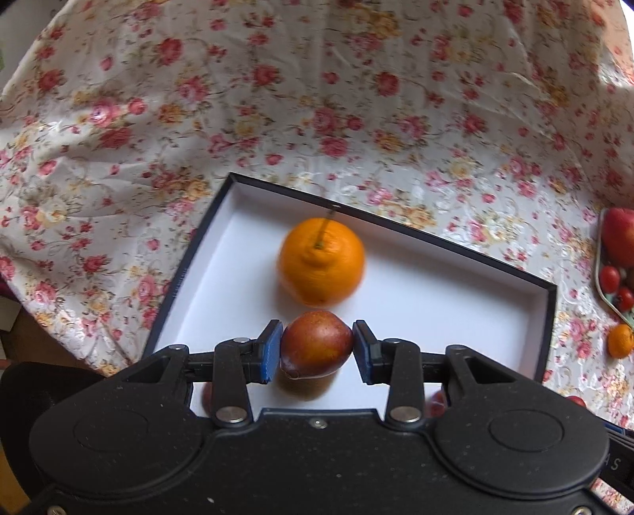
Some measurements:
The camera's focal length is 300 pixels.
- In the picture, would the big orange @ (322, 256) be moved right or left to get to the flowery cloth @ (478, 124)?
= right
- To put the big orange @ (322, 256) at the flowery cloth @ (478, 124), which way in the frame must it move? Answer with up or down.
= up
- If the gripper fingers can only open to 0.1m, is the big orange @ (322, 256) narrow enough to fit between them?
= Yes
